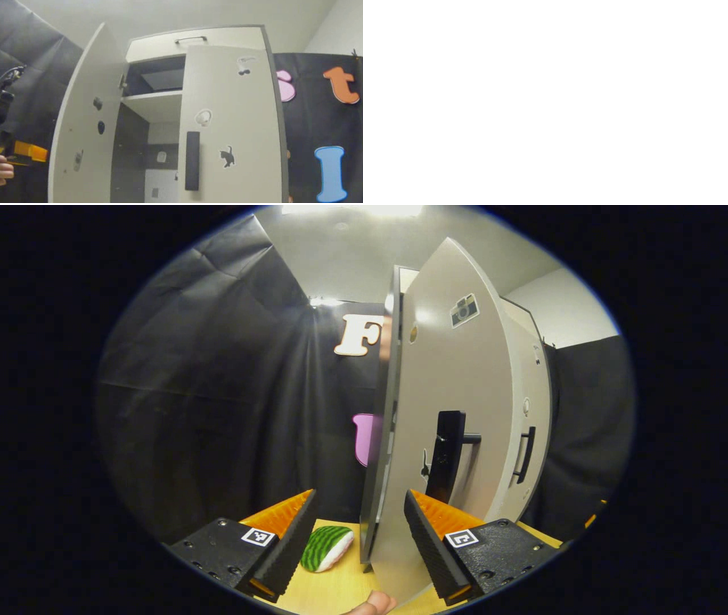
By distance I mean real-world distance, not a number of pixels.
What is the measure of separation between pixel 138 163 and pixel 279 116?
573mm

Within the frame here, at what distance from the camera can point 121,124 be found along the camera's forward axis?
0.676 meters

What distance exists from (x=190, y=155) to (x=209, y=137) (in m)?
0.069

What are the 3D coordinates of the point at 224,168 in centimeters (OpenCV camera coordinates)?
(9.3, 16.5, 40.1)

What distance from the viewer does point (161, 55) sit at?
0.711 meters

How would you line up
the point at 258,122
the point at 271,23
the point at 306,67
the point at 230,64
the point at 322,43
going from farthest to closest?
the point at 271,23
the point at 322,43
the point at 306,67
the point at 230,64
the point at 258,122

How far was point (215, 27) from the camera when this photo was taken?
0.747 m

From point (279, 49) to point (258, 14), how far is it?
780 millimetres

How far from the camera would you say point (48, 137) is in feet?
2.622

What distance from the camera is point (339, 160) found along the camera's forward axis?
68.7 centimetres

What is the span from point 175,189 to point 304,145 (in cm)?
64.8

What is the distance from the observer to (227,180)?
386mm

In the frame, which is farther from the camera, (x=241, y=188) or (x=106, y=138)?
(x=106, y=138)

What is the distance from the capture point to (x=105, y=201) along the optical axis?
47.9 centimetres

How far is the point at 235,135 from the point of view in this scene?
442mm

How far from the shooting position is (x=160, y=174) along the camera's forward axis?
0.779 m

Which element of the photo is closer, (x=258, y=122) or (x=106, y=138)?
(x=258, y=122)

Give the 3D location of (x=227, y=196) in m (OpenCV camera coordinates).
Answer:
(0.095, 0.227, 0.367)

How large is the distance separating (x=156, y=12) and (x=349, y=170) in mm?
2206

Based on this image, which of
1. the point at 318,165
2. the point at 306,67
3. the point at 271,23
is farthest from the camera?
the point at 271,23

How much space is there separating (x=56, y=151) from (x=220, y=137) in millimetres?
377

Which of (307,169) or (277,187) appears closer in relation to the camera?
(277,187)

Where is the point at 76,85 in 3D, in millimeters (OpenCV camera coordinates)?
(-266, -64, 461)
